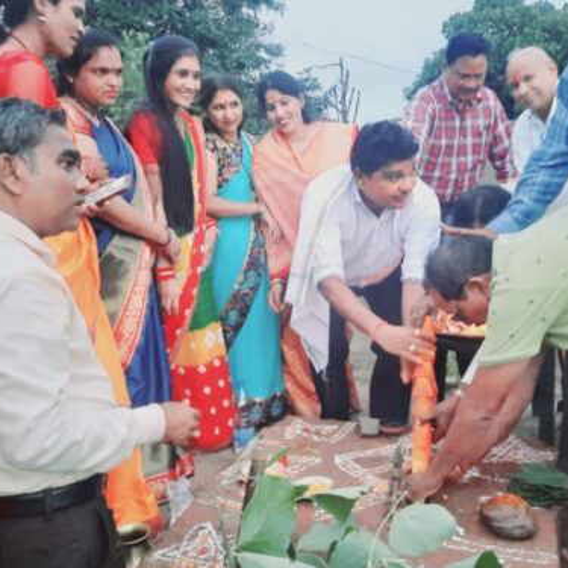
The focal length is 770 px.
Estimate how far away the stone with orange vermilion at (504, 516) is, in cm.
243.0
